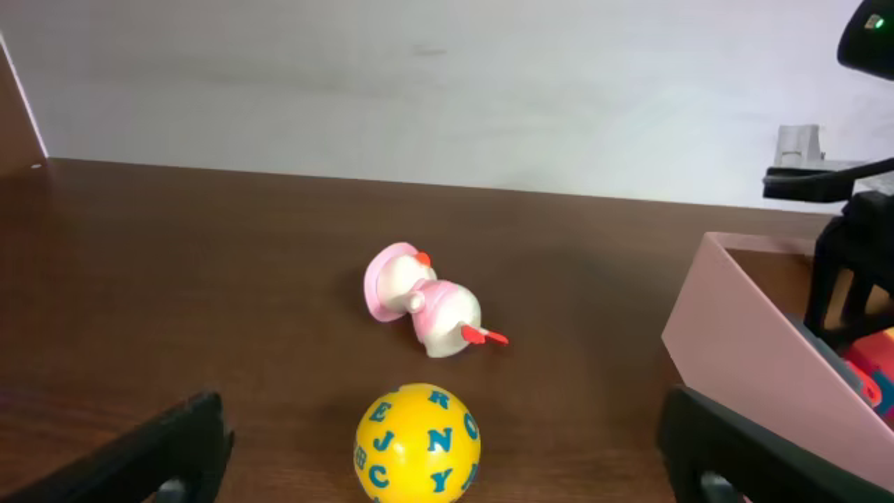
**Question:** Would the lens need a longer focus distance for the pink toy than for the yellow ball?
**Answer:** yes

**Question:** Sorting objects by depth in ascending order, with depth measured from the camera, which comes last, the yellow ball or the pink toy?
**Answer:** the pink toy

